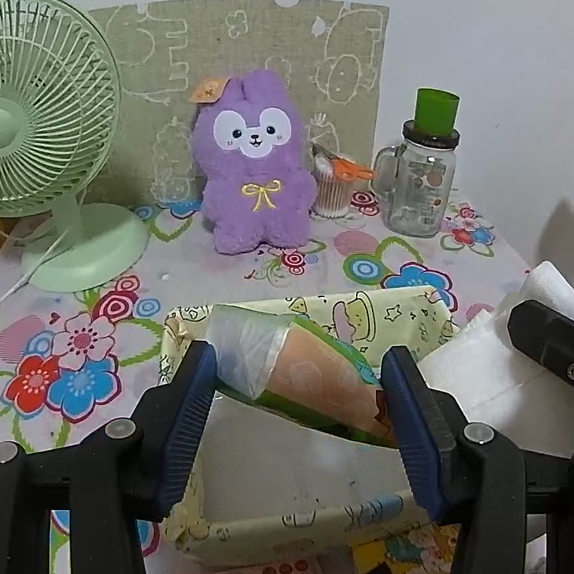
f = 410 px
Quick check: how far is the green desk fan at (12,88) from the pale yellow fabric box at (381,319)? A rough figure will do.
Answer: 34cm.
Determine whether the purple plush toy is narrower than 22cm. Reply YES or NO.
Answer: YES.
When you look at this picture and think about how far things are from the camera, which would you say is nearer, the pale yellow fabric box at (381,319) or the yellow patterned box at (285,487)?
Answer: The yellow patterned box.
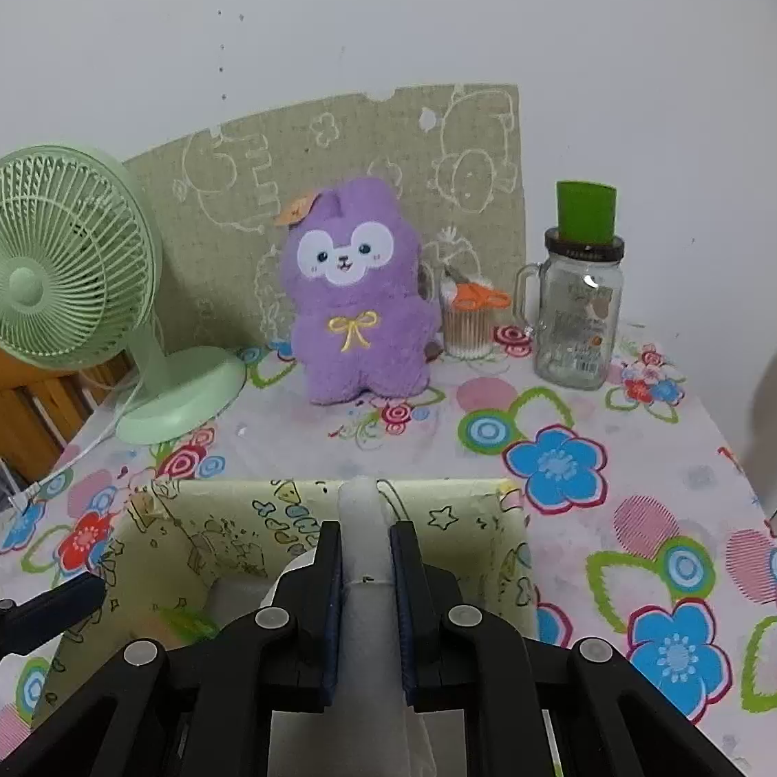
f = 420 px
Determine whether the purple plush is narrower than 4.7cm. Reply YES or NO.
Answer: NO.
